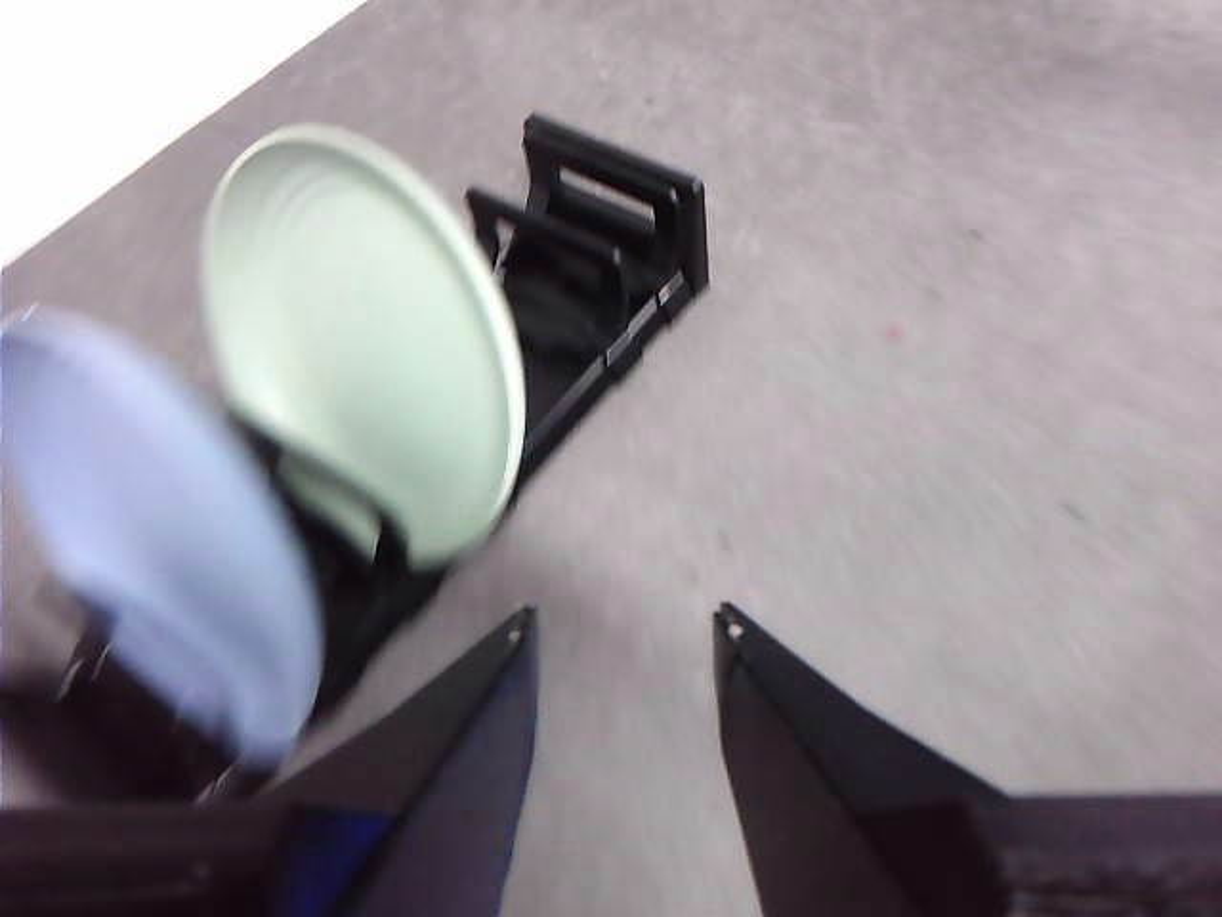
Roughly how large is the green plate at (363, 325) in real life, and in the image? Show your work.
Real size ≈ 19.2 cm
Opposite edges: (241, 158), (490, 527)
Size in pixels = sqrt((490 - 241)^2 + (527 - 158)^2) = 445 px
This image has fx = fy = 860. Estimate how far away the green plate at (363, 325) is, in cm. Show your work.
Depth = focal length * real size / size in pixels = 860 * 19.2 / 445 = 37.1 cm
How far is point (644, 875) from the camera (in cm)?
35.0
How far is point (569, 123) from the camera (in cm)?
60.9
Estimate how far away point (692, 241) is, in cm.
47.4
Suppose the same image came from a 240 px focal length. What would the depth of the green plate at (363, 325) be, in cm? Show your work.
Depth = focal length * real size / size in pixels = 240 * 19.2 / 445 = 10.4 cm
